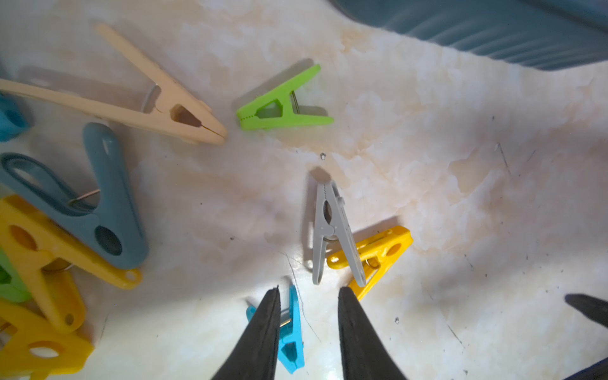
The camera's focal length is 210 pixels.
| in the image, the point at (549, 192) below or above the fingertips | above |
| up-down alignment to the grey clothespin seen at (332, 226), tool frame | up by 1.5 centimetres |
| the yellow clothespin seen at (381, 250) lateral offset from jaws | right by 4.6 centimetres |
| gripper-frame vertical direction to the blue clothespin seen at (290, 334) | down |
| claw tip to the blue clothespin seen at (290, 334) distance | 4.1 centimetres |
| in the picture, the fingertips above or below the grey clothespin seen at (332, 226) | below |
